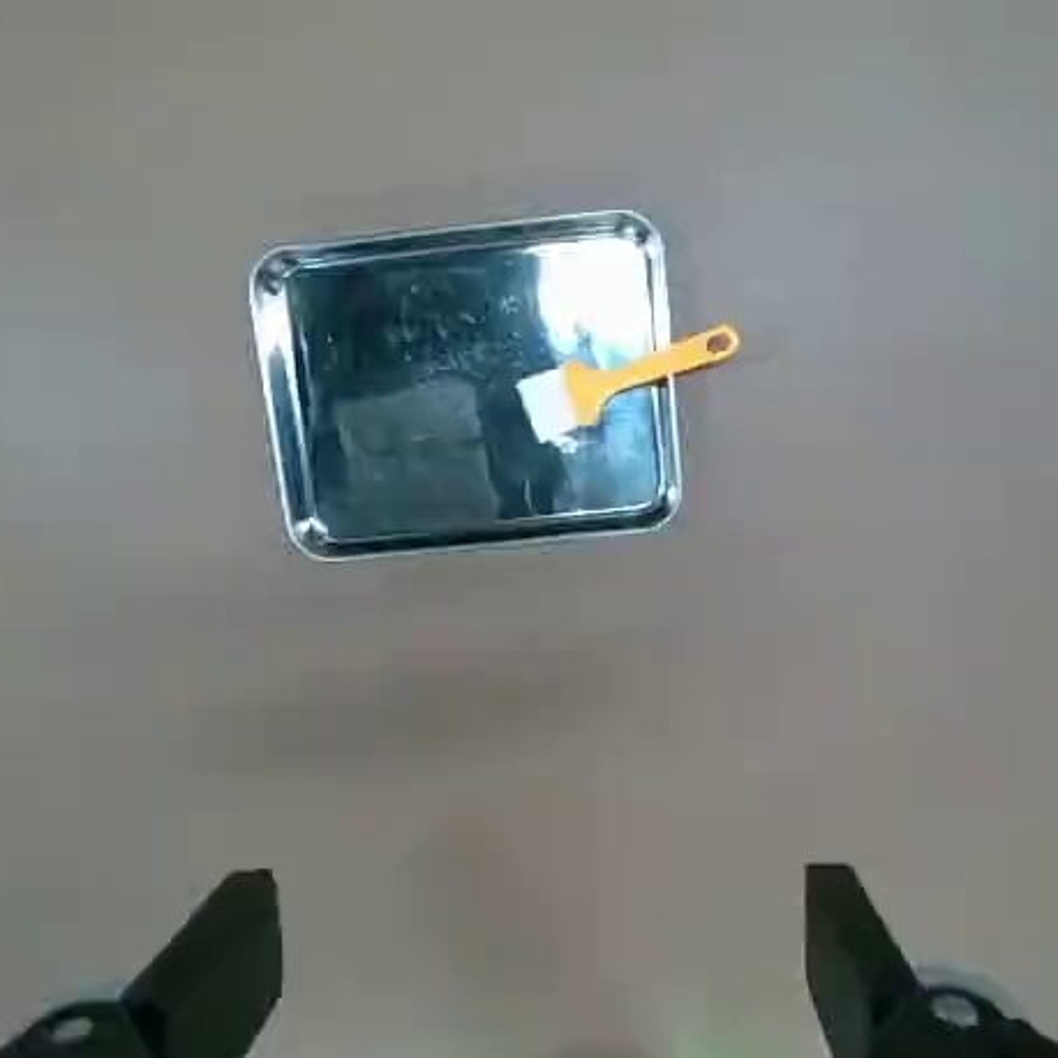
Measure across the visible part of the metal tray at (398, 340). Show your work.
True size ≈ 20.5 cm
Edge pixels: (451, 230), (483, 542)
Size in the image = sqrt((483 - 451)^2 + (542 - 230)^2) = 314 px
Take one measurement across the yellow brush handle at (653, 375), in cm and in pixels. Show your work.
True size ≈ 10.7 cm
Edge pixels: (572, 396), (733, 355)
Size in the image = sqrt((733 - 572)^2 + (396 - 355)^2) = 166 px
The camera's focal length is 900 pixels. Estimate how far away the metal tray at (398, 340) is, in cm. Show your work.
Distance from the camera = focal length * true size / size in the image = 900 * 20.5 / 314 = 58.8 cm
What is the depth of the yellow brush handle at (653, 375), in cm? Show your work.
Distance from the camera = focal length * true size / size in the image = 900 * 10.7 / 166 = 58.0 cm
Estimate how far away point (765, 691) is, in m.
0.633
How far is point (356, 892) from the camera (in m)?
0.671
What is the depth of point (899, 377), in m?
0.591
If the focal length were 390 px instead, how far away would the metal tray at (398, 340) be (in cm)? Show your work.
Distance from the camera = focal length * true size / size in the image = 390 * 20.5 / 314 = 25.5 cm
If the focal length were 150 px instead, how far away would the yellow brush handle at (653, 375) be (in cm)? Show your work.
Distance from the camera = focal length * true size / size in the image = 150 * 10.7 / 166 = 9.7 cm
